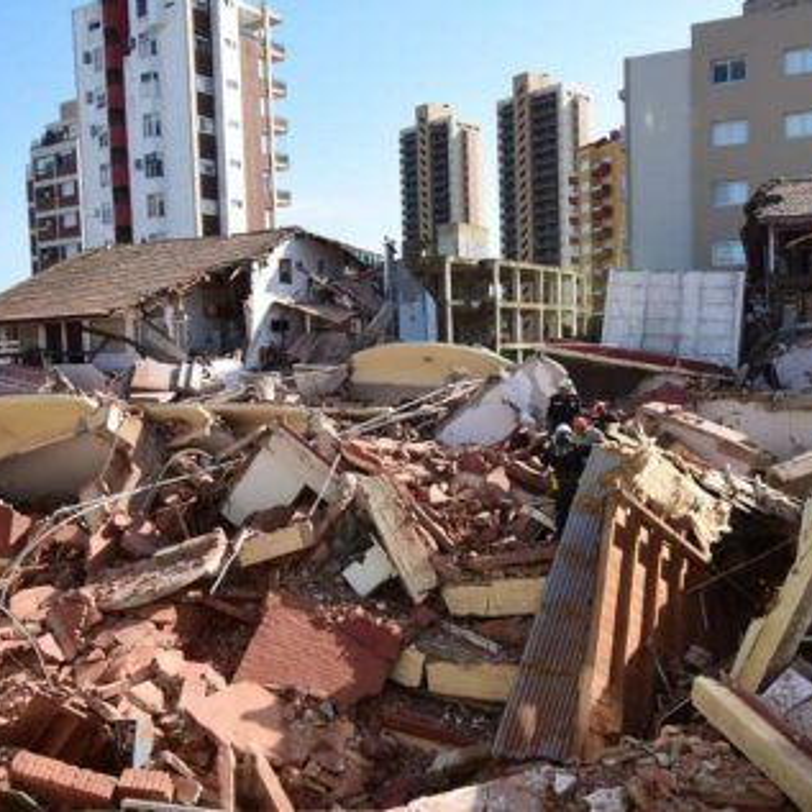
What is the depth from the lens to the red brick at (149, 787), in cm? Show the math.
Opposite edges: (117, 784), (175, 788)
True size across the view ≈ 36.7 cm
Size in pixels = √((175 - 117)² + (788 - 784)²) = 58 px
Focal length ≈ 990 px
Depth = focal length × true size / size in pixels = 990 × 36.7 / 58 = 626.4 cm
